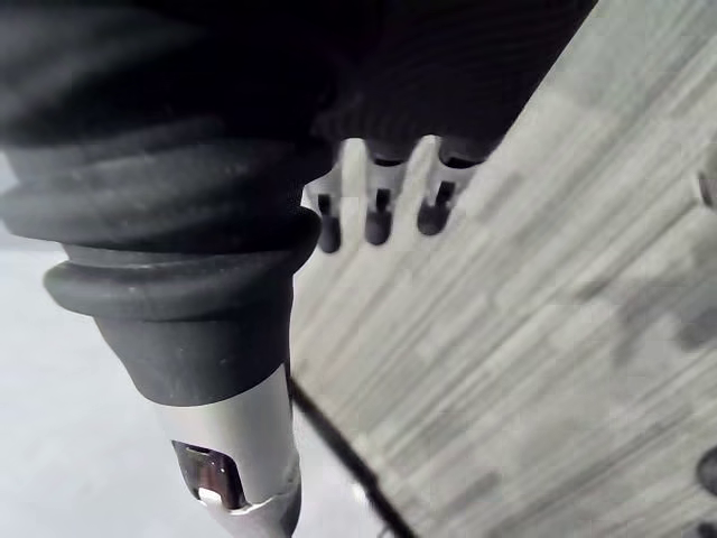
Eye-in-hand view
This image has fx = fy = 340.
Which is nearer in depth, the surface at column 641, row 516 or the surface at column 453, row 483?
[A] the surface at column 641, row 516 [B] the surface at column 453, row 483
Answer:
[A]
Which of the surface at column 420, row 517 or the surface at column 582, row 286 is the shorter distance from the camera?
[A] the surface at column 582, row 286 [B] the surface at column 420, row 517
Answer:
[A]
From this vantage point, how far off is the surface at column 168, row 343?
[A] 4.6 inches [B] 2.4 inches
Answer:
[B]
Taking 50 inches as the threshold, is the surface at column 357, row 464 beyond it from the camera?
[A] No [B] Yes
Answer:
[A]
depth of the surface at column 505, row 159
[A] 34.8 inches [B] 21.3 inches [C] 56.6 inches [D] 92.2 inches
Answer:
[B]
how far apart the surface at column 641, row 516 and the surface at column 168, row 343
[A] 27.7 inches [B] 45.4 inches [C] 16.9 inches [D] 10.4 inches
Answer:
[A]
